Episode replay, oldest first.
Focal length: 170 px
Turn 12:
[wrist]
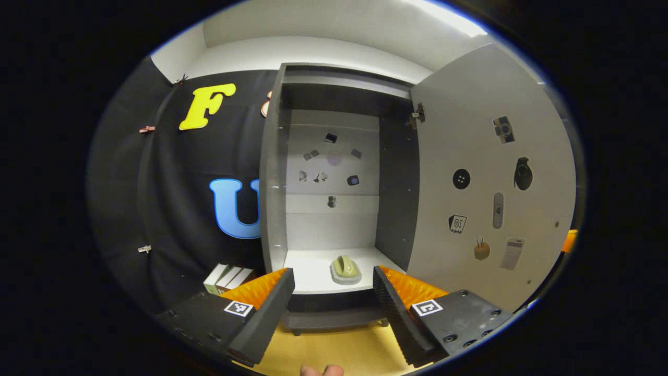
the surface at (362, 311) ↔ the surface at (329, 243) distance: 13.4 inches
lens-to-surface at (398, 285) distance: 4.0 inches
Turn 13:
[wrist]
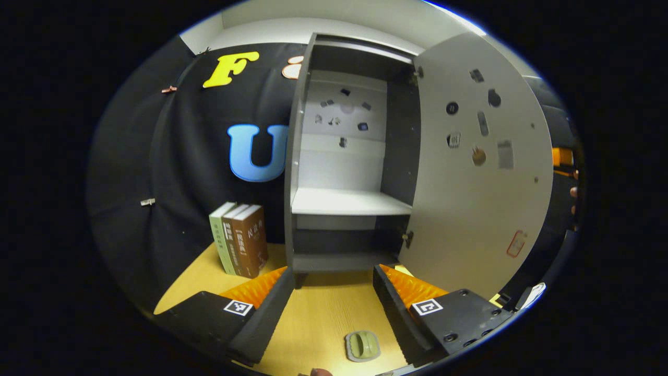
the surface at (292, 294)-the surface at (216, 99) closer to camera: the surface at (292, 294)
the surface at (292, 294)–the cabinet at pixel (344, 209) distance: 14.1 inches
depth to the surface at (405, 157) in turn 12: 18.5 inches
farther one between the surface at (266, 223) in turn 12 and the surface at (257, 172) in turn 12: the surface at (257, 172) in turn 12
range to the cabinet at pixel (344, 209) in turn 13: 16.2 inches
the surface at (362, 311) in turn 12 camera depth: 16.6 inches
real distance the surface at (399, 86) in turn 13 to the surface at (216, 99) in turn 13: 34.9 inches
